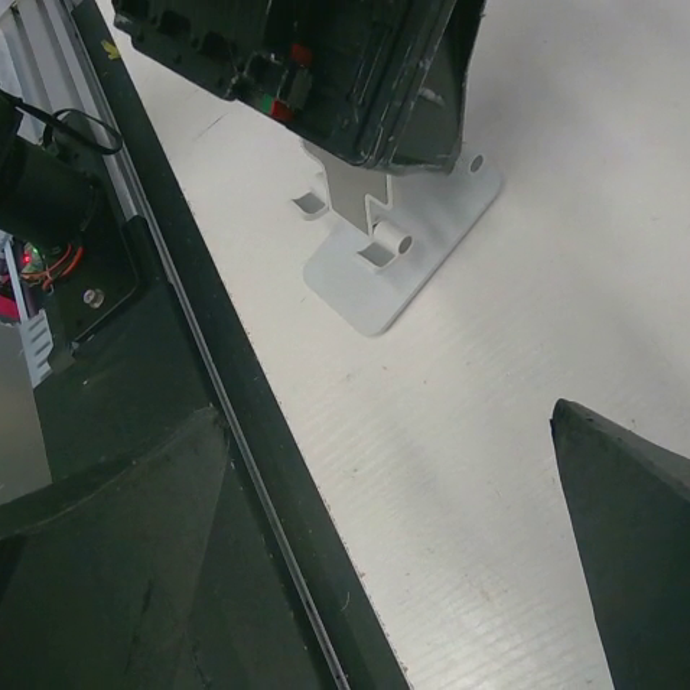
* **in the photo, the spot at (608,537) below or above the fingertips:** below
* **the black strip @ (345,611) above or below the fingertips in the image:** below
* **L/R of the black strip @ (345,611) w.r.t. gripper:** left
